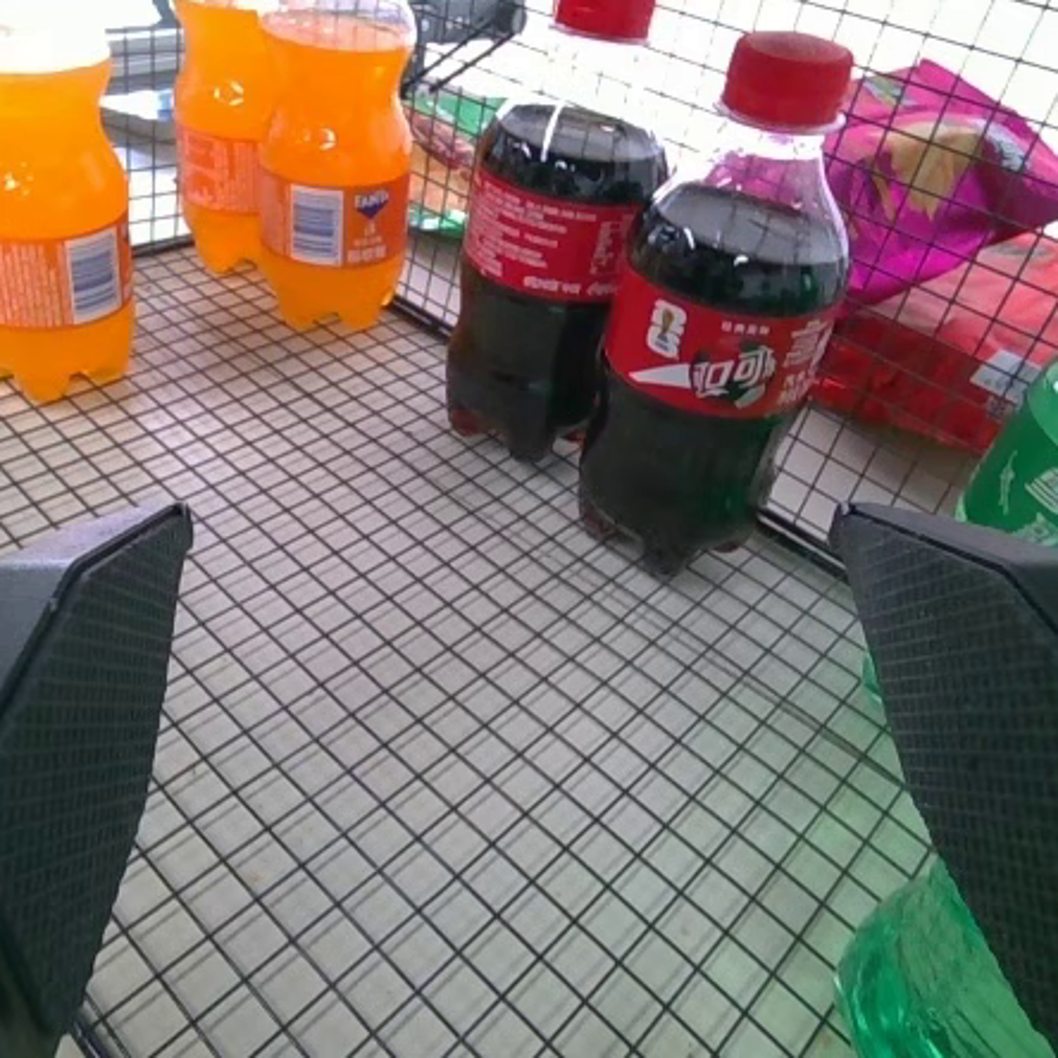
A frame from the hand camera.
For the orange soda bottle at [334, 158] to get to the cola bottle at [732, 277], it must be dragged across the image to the right.
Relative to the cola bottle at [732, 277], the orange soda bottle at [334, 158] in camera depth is farther.
